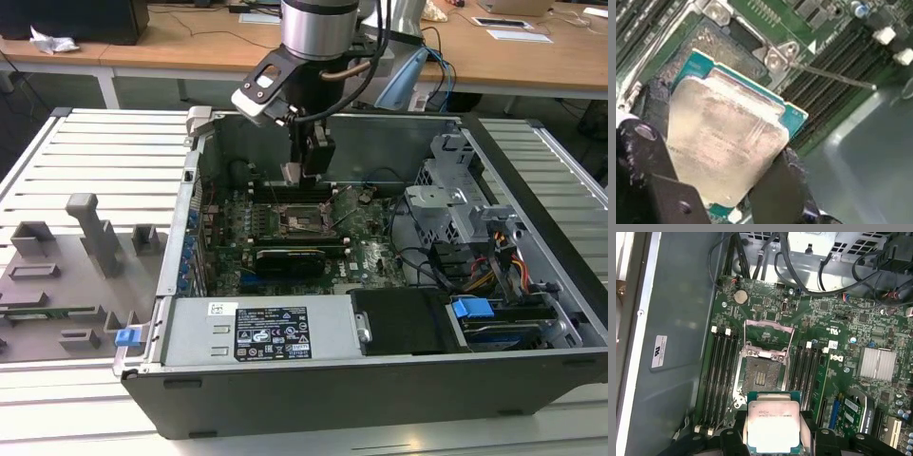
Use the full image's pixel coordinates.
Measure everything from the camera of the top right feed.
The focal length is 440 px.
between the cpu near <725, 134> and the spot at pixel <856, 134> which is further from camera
spot at pixel <856, 134>

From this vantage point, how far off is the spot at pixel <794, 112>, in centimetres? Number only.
15

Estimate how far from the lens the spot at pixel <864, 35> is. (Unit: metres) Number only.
0.27

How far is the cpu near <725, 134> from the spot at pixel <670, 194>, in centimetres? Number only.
6

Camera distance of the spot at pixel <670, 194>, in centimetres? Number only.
9

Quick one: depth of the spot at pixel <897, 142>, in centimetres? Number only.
26

